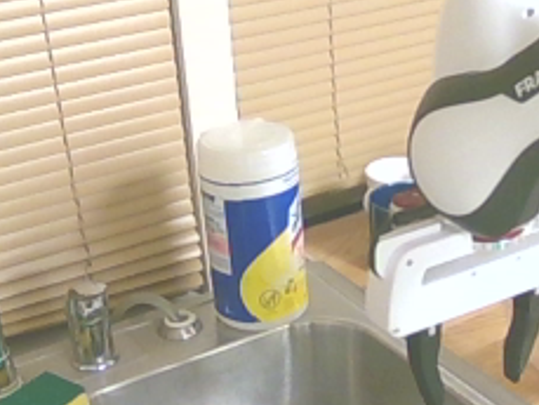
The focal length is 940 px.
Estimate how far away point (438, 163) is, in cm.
55.5
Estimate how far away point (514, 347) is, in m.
0.80
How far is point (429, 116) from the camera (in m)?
0.56
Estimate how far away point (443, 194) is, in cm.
56.0
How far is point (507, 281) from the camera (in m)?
0.74
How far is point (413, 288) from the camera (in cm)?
69.6
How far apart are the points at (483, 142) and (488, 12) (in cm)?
13.6
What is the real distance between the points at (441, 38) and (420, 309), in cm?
20.2
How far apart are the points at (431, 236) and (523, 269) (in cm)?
10.0
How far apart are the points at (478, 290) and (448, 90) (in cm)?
22.7
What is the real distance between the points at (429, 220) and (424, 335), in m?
0.10
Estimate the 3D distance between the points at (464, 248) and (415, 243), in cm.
4.6
